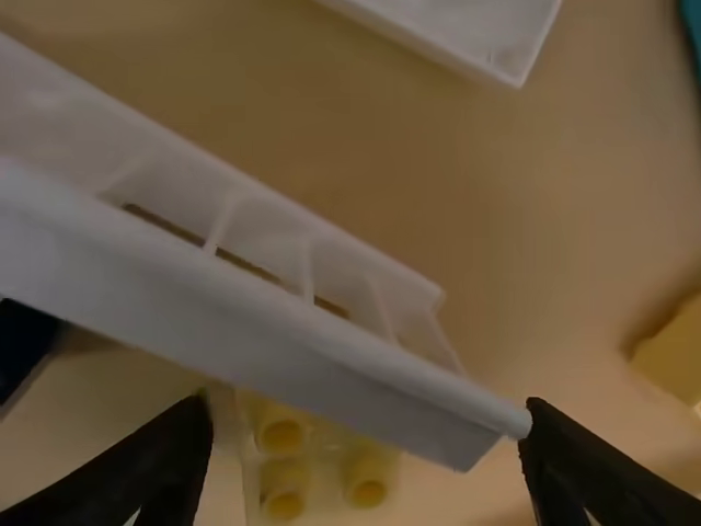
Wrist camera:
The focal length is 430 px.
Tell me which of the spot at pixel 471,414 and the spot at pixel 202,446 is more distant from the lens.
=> the spot at pixel 202,446
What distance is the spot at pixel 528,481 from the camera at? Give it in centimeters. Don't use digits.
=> nine centimetres
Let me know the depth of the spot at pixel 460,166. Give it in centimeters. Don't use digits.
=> nine centimetres
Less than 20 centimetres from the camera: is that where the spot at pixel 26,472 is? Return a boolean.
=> true
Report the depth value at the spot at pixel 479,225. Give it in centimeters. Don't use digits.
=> ten centimetres
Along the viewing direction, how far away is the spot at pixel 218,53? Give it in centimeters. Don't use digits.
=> eight centimetres
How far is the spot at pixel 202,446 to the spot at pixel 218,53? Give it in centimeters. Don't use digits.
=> eight centimetres
